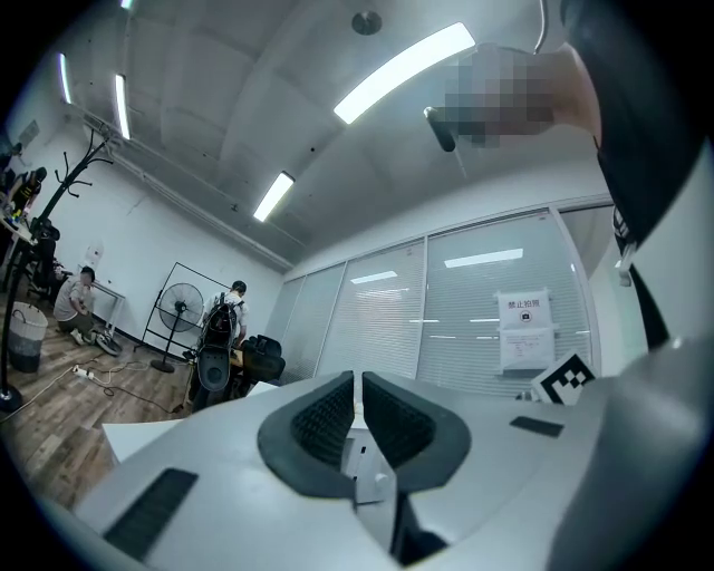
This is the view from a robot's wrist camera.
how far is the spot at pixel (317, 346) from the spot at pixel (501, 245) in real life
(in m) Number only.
2.31
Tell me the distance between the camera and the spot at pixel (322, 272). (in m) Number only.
2.90
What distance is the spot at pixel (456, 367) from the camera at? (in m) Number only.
1.00
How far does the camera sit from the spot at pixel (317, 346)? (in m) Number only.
2.17
